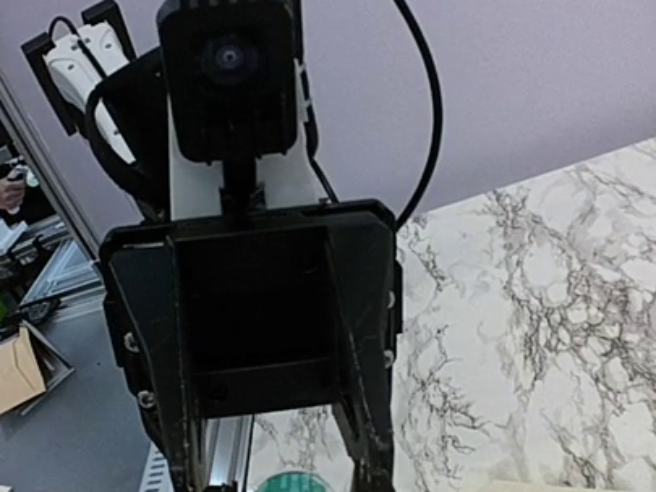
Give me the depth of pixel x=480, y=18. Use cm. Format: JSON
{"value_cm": 72.3}
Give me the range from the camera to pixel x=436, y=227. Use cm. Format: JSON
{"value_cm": 77.5}
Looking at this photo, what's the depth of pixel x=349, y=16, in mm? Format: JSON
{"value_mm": 720}
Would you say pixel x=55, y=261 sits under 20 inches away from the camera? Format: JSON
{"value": false}
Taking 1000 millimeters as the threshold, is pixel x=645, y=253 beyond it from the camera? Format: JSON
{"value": false}
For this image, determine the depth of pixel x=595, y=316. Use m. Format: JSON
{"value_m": 0.542}
